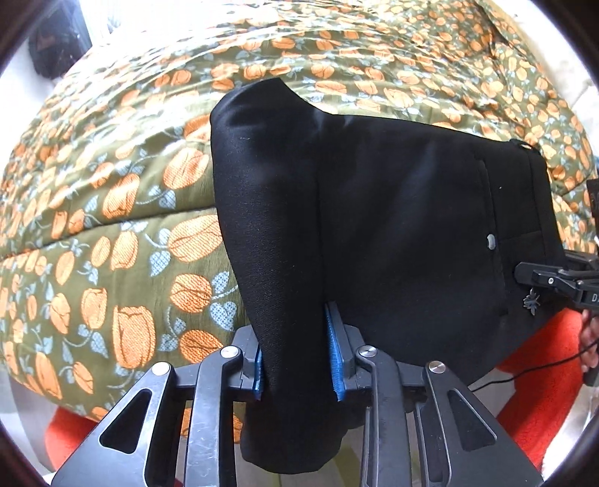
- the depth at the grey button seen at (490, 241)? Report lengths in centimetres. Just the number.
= 13.1
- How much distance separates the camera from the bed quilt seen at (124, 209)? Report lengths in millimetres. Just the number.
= 174
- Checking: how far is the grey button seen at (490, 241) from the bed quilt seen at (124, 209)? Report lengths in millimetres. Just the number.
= 319
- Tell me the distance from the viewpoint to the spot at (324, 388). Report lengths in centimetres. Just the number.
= 9.8
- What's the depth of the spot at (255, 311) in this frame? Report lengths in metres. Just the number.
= 0.095
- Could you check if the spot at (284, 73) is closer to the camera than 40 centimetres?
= yes
